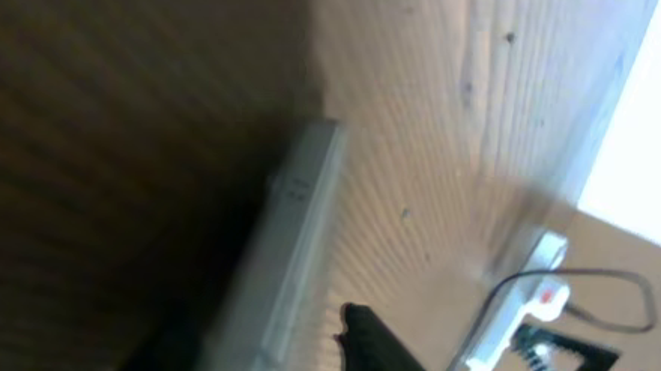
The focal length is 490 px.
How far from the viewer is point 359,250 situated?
0.161 metres

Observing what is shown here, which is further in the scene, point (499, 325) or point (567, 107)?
point (499, 325)

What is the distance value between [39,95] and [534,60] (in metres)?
0.223

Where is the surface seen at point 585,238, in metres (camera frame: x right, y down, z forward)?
(0.534, 0.109, 1.092)

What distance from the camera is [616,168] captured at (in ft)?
2.909

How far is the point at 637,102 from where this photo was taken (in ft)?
2.320

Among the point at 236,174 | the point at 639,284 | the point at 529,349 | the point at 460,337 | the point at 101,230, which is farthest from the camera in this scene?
the point at 639,284

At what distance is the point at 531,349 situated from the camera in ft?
1.329

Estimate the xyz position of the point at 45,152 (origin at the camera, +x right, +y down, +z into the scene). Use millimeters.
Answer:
(-35, -4, 57)

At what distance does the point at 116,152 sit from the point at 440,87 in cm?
11.2

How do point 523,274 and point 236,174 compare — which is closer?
point 236,174

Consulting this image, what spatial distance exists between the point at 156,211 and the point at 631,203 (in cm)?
105.9

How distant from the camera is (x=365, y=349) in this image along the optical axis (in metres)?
0.079

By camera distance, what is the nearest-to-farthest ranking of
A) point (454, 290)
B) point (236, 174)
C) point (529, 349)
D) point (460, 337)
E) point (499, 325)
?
1. point (236, 174)
2. point (454, 290)
3. point (529, 349)
4. point (460, 337)
5. point (499, 325)

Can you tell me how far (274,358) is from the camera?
0.075 meters

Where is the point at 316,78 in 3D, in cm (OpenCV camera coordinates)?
(-0.3, -2.2, 9.8)

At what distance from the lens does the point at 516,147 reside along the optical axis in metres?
0.287

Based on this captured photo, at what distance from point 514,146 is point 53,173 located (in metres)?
0.261

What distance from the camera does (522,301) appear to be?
0.652m

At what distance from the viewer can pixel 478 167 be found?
0.237m

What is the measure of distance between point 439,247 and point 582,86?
0.221 meters

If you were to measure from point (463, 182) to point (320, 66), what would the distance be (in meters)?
0.148

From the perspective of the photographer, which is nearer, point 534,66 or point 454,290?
point 534,66
